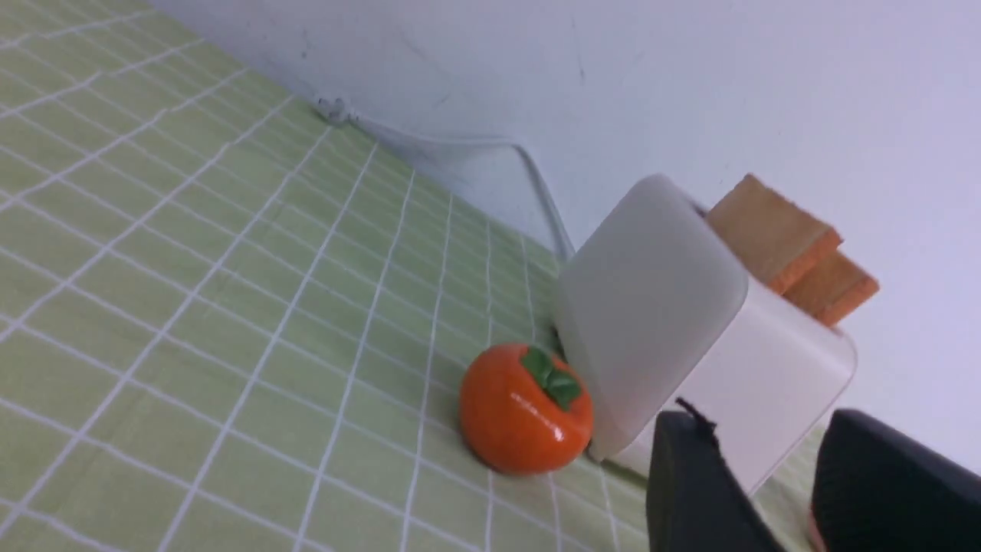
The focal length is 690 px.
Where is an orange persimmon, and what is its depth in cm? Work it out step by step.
Pixel: (526, 403)
Opposite edges: (526, 345), (526, 474)
Apparent size = 474 - 345 = 129 px
True size ~ 7.5 cm
Depth = focal length * true size / apparent size = 690 * 7.5 / 129 = 40.1 cm
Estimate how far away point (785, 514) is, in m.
0.64
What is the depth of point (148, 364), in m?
0.32
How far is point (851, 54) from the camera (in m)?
0.74
